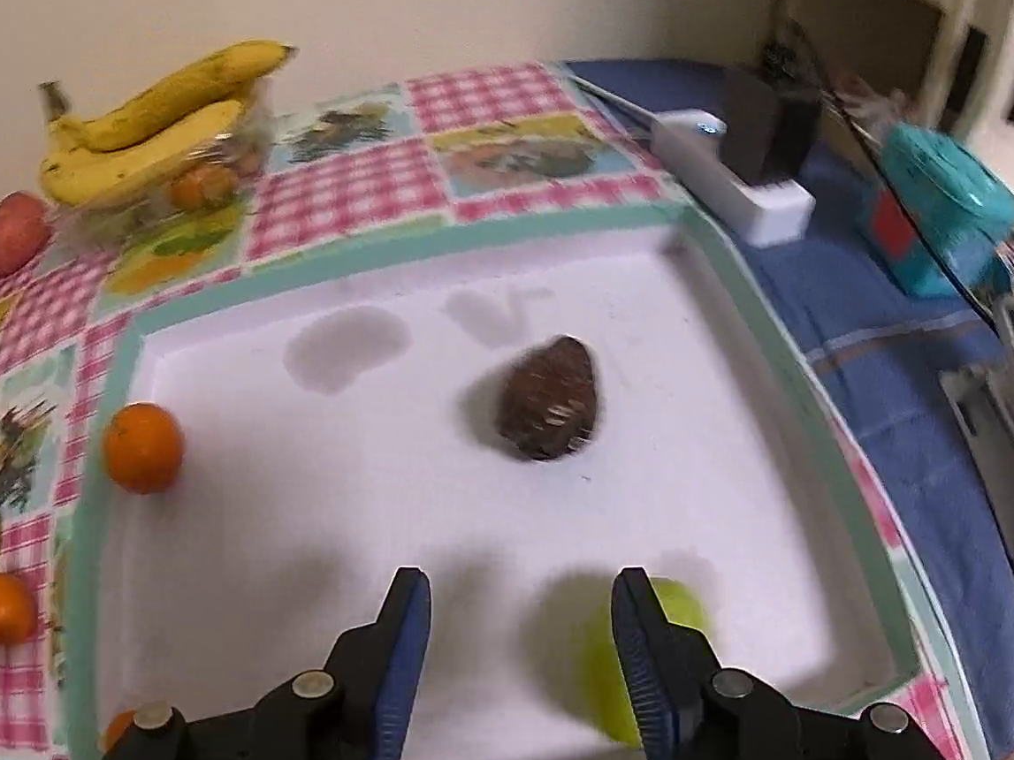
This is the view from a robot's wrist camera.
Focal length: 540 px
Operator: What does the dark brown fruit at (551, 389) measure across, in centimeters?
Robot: 3.4 centimeters
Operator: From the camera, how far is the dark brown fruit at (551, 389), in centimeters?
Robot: 18.5 centimeters
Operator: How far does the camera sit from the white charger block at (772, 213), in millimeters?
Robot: 261 millimeters
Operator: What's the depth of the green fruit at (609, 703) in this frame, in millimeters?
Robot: 152 millimeters
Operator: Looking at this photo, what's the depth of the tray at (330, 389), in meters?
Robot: 0.225 meters
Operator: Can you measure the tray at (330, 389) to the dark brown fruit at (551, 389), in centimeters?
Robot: 10.1 centimeters
